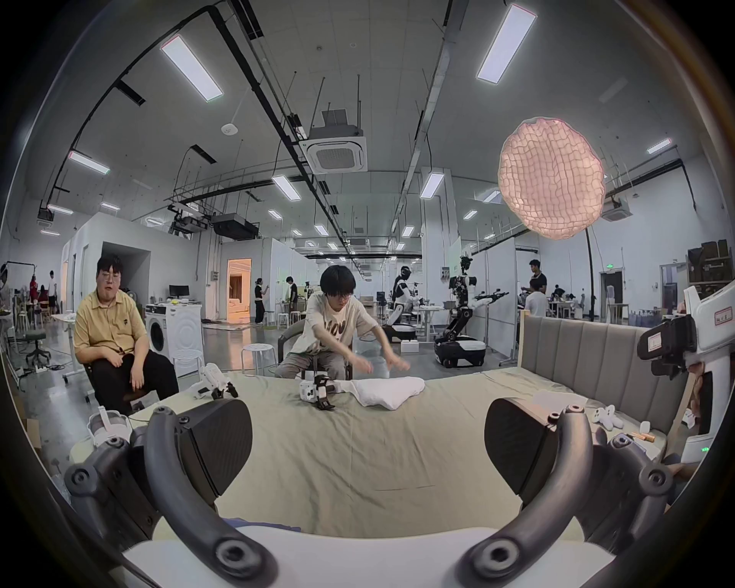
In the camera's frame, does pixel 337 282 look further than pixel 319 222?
No

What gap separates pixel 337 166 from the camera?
135.52 inches

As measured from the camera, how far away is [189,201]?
14.552 feet

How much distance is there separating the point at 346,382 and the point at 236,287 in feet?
24.190

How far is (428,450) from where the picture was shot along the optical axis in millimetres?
558

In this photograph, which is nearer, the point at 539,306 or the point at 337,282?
the point at 337,282

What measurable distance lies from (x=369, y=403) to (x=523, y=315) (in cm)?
112.2

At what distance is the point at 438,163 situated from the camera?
573.4cm

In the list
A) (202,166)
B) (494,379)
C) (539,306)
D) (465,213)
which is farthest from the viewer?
(465,213)

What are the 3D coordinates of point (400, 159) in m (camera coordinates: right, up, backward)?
(0.981, 4.063, -5.655)

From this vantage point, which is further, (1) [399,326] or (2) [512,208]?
(1) [399,326]

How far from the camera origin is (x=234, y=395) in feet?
2.819

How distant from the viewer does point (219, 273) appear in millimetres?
6627

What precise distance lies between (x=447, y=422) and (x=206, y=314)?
781.1cm

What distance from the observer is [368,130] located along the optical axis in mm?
4522

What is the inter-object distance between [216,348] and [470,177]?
874.4 cm

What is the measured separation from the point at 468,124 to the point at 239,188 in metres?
5.853

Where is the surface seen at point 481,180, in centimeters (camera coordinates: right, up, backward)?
(395.9, 399.7, -626.8)

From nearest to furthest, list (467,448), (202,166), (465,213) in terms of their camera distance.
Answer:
(467,448)
(202,166)
(465,213)

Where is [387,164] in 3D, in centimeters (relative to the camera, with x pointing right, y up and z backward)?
(62.7, 405.1, -598.9)

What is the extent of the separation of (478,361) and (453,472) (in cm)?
258.7

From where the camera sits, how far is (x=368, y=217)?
826.0cm

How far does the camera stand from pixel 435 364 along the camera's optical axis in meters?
2.932
